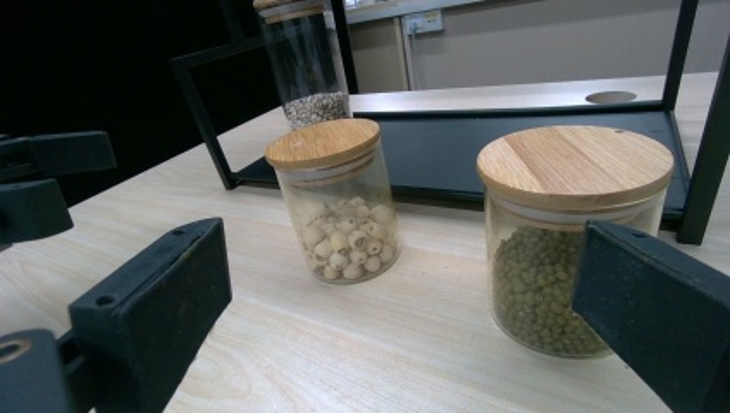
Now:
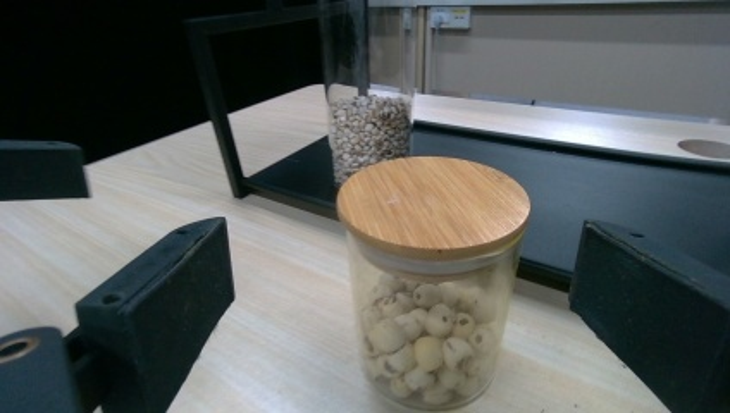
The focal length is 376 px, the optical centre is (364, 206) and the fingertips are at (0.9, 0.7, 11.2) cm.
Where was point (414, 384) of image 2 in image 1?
[333, 264]
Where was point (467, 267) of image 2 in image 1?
[335, 172]
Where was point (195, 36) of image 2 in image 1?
[179, 71]
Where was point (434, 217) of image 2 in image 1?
[317, 147]
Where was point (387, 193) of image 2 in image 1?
[295, 141]
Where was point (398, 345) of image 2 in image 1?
[320, 239]
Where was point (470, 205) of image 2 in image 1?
[341, 138]
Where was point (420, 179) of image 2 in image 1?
[319, 132]
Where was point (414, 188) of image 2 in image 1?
[312, 136]
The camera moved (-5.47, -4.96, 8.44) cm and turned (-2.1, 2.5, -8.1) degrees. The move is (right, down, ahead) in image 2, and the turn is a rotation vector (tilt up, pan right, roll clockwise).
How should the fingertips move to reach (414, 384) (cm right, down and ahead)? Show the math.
Match in image 1: (333, 264)
Lens distortion: small
Corrected for the turn = (333, 264) rotated by (2.1, -2.5, 8.1) degrees = (310, 244)
Shift in y = 244 - 384 = -140 px
Pixels from centre = 244 - 206 = 38 px
Depth = (focal length × move down - pixels from centre × move ahead) / shift = (376 × (-4.96) - 38 × 8.44) / (-140) = (-1864.96 - 320.72) / (-140) = -2185.68 / (-140) = 15.6 cm
Right of the camera = (x - centre x) × depth / focal length = (414 - 364) × 15.6 / 376 = 2.1 cm
Down from the camera = (y - centre y) × depth / focal length = (384 - 206) × 15.6 / 376 = 7.4 cm
Offset = (right, down, depth) - fingertips = (2.1, 7.4, 15.6) - (0.9, 0.7, 11.2) = (1.2, 6.7, 4.4) cm
Is that point where the fingertips would close? no
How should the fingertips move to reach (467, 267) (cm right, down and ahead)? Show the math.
Match in image 1: (335, 172)
Lens distortion: small
Corrected for the turn = (335, 172) rotated by (2.1, -2.5, 8.1) degrees = (324, 153)
Shift in x = 324 - 467 = -143 px
Pixels from centre = 324 - 364 = -40 px
Depth = (focal length × move right - pixels from centre × move ahead) / shift = (376 × (-5.47) - (-40) × 8.44) / (-143) = (-2056.72 - (-337.6)) / (-143) = -1719.12 / (-143) = 12.0 cm
Right of the camera = (x - centre x) × depth / focal length = (467 - 364) × 12.0 / 376 = 3.3 cm
Down from the camera = (y - centre y) × depth / focal length = (267 - 206) × 12.0 / 376 = 1.9 cm
Offset = (right, down, depth) - fingertips = (3.3, 1.9, 12.0) - (0.9, 0.7, 11.2) = (2.4, 1.2, 0.8) cm
Is that point where the fingertips would close? maybe
